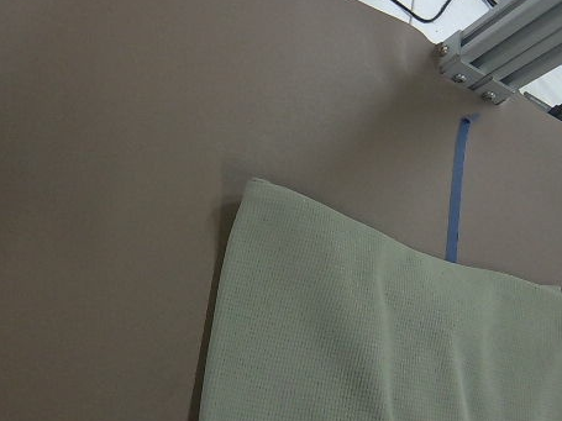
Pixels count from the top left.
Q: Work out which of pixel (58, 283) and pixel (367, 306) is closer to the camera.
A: Pixel (58, 283)
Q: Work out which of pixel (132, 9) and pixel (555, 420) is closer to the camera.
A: Pixel (132, 9)
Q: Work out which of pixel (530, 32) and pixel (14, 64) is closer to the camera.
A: Pixel (14, 64)
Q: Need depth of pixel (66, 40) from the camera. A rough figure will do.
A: 33 cm
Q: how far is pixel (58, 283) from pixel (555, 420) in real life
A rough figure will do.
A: 35 cm
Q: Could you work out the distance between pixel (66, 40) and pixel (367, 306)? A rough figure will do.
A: 24 cm
